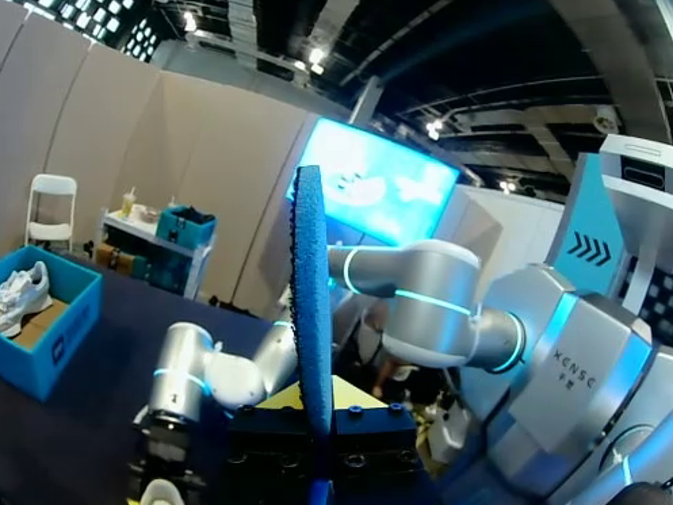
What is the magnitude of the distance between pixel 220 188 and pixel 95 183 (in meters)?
1.20

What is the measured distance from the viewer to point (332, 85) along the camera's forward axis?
229.00 inches

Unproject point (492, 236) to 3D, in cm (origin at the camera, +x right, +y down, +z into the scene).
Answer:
(163.5, -18.8, 269.2)

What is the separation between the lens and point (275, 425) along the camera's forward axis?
7.3 cm

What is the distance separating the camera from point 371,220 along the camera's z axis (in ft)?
6.19

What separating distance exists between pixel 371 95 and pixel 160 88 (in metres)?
4.48

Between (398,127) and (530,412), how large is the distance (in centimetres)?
753.8

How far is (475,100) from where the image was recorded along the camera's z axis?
4.98 meters

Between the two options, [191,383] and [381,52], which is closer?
[191,383]

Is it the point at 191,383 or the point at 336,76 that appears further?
the point at 336,76

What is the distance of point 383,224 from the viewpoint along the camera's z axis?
1862 mm

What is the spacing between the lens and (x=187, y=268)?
5.459ft

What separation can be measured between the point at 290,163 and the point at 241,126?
20.38 inches

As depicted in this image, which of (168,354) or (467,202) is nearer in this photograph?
(168,354)

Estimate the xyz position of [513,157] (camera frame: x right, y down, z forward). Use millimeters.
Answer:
(4385, -2386, 5824)

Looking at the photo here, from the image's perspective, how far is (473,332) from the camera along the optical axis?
39.7 centimetres

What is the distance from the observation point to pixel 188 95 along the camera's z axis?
195.1 centimetres
